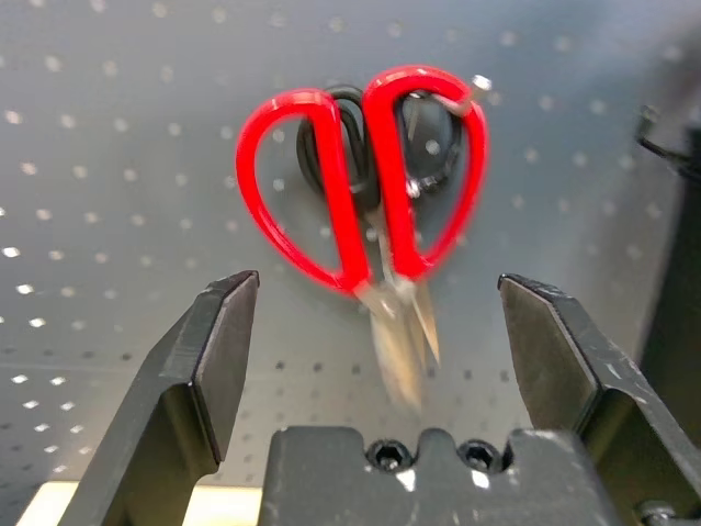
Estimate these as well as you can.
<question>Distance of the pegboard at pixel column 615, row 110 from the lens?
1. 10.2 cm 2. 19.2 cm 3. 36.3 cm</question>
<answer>2</answer>
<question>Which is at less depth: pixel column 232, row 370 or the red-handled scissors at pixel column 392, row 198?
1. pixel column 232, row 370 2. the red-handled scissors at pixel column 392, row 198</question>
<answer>1</answer>
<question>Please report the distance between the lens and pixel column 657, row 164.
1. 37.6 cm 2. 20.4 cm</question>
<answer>2</answer>
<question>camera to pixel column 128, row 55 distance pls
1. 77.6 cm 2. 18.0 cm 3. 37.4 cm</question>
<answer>2</answer>
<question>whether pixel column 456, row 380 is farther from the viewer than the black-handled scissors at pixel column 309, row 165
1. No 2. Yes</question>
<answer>2</answer>
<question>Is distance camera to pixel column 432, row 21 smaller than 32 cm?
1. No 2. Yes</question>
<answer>2</answer>
